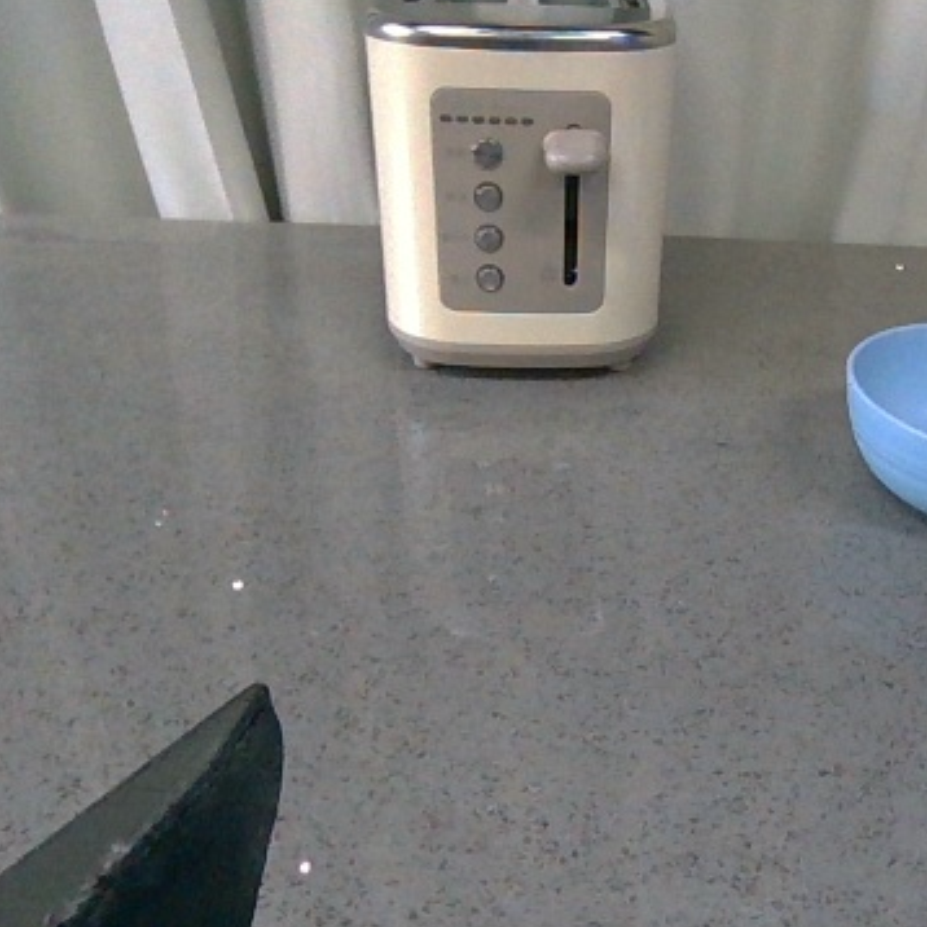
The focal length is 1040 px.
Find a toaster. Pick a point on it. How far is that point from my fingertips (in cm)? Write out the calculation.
Where the fingertips would meet: at (695, 724), depth ≈ 10.2 cm
Toaster: at (521, 84), depth ≈ 48.0 cm
Ahead = object depth - fingertip depth = 48.0 - 10.2 = 37.8 cm
Right of the fingertips ≈ -4.8 cm
Down from the fingertips ≈ -21.8 cm
Total distance = √(ahead² + right² + down²) = √(37.8² + (-4.8)² + (-21.8)²) = 43.9 cm
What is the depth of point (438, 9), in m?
0.50
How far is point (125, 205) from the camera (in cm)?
80.0
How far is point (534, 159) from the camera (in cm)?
49.7
